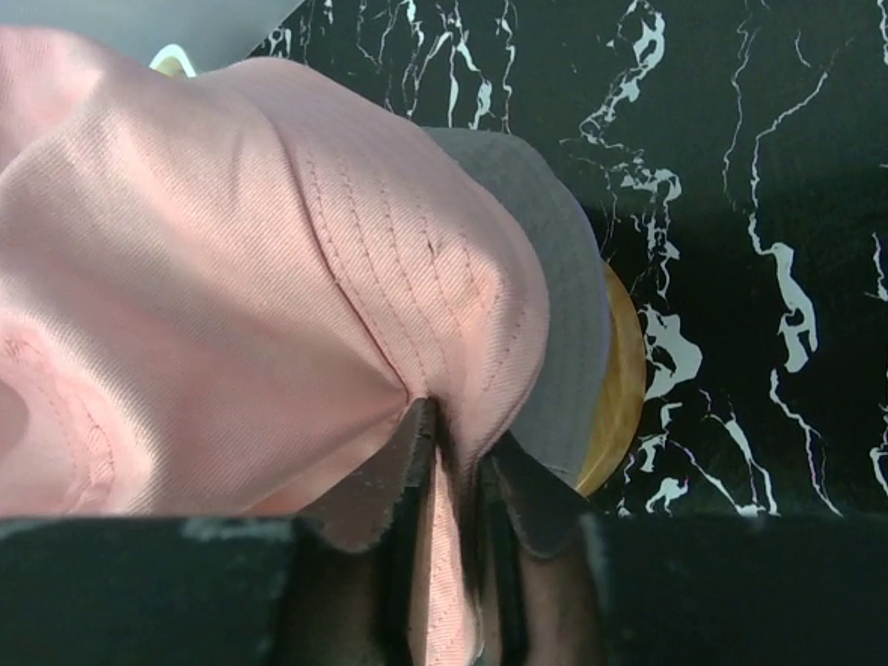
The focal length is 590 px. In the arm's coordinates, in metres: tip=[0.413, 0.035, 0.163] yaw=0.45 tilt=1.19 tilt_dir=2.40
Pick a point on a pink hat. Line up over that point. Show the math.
Pink hat: pixel (232, 264)
Going straight down, the gripper lands at: (691, 424)
Offset right in the image: about -0.034 m
Offset up in the image: about 0.038 m
Image right, in the arm's axes = (cos(yaw), sin(yaw)) = (cos(0.45), sin(0.45)) = (0.900, 0.435)
Image up, in the arm's axes = (-sin(yaw), cos(yaw)) = (-0.435, 0.900)
Move = offset right * image right + offset up * image up = -0.034 * (0.900, 0.435) + 0.038 * (-0.435, 0.900) = (-0.047, 0.019) m
Goal = tip + move = (0.413, 0.035) + (-0.047, 0.019) = (0.366, 0.054) m
Distance to move = sqrt((-0.047)^2 + 0.019^2) = 0.051 m
Lined up to begin with (within 0.02 m)? 0.051 >= 0.02, so no
